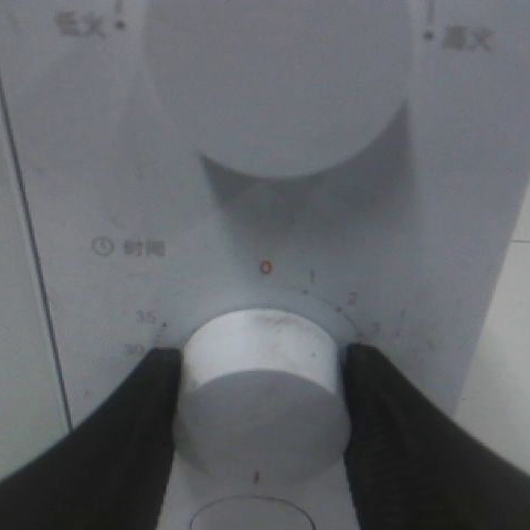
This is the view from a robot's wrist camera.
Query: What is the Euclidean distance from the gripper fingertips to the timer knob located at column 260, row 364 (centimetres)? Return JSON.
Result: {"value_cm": 1.9}
